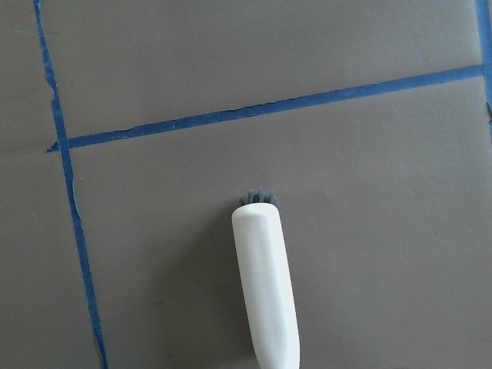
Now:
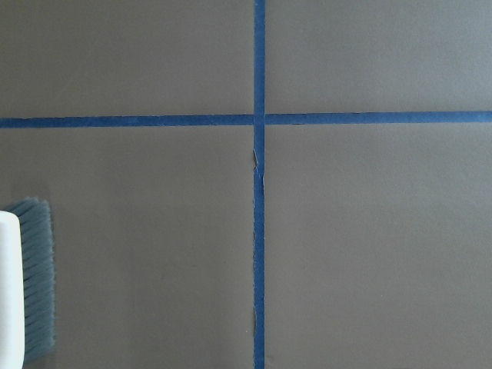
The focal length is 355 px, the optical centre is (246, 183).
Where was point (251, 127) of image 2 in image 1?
[481, 78]
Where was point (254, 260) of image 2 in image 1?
out of view
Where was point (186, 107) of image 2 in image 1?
[407, 69]
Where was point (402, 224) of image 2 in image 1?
out of view
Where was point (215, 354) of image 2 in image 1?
[469, 319]
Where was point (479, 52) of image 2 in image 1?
out of view
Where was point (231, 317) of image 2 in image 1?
[482, 279]
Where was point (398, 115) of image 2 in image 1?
out of view
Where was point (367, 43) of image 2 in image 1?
out of view
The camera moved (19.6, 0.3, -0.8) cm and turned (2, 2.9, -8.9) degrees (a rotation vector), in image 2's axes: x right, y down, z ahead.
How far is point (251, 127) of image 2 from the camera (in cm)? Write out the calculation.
Match in image 1: (481, 78)
Lens distortion: small
Corrected for the turn = (481, 78) rotated by (-2, -2.9, 8.9) degrees = (466, 129)
Parallax in x = 466 - 251 = 215 px
Pixels from centre = 466 - 246 = 220 px
Depth = (focal length × move right - pixels from centre × move ahead) / parallax = (355 × 19.6 - 220 × (-0.8)) / 215 = (6958 - (-176)) / 215 = 7134 / 215 = 33.2 cm
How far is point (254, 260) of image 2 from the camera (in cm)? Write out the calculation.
Match in image 1: out of view, so can't triangulate
Depth ≈ 33.5 cm
